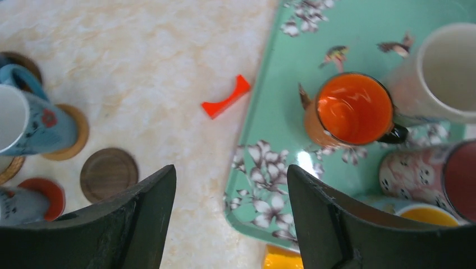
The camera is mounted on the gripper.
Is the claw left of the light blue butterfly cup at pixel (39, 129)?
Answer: No
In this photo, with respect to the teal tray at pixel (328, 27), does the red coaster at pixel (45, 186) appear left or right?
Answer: Left
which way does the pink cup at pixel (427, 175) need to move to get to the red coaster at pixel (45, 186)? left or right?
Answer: Left
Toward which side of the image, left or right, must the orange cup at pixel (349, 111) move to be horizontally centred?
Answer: Left
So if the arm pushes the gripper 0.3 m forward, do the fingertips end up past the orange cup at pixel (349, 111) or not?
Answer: Yes
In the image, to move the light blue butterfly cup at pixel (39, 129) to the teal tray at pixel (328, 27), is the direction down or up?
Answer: Up
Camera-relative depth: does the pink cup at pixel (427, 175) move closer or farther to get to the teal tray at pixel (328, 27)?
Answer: Farther
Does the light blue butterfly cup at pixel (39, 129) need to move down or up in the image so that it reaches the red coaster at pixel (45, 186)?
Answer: Down
